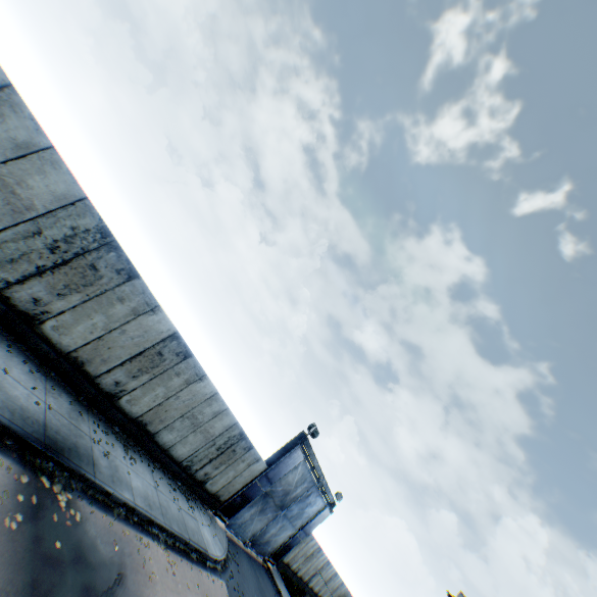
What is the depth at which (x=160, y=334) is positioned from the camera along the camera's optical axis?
36.3ft

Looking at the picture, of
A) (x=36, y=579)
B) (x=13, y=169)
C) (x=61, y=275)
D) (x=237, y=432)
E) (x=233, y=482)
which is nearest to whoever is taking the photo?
(x=36, y=579)

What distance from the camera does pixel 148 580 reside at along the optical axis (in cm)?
873

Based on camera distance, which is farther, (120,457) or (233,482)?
(233,482)

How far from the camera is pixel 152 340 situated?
11.0 m

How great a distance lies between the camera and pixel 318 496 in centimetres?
2365

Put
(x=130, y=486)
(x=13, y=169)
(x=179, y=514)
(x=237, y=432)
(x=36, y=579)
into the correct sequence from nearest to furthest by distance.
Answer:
(x=36, y=579), (x=13, y=169), (x=130, y=486), (x=179, y=514), (x=237, y=432)

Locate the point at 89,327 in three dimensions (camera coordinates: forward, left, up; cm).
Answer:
(974, 608, -83)

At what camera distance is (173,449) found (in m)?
13.8

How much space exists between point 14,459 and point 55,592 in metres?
2.53

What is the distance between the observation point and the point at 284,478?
19772mm

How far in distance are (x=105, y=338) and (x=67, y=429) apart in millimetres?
2592

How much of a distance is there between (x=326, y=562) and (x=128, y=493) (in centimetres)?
3066

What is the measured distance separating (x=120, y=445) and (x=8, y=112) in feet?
32.4

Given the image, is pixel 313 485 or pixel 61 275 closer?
pixel 61 275

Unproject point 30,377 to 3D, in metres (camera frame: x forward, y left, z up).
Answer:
(8.54, 6.79, -1.99)

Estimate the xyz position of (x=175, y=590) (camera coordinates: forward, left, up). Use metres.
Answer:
(9.69, 3.56, -8.44)

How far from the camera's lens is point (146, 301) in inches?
405

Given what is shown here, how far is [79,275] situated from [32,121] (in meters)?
3.65

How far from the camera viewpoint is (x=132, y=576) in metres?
8.18

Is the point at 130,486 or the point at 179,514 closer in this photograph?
the point at 130,486

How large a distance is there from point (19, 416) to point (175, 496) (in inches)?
324

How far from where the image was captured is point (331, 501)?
2597 cm
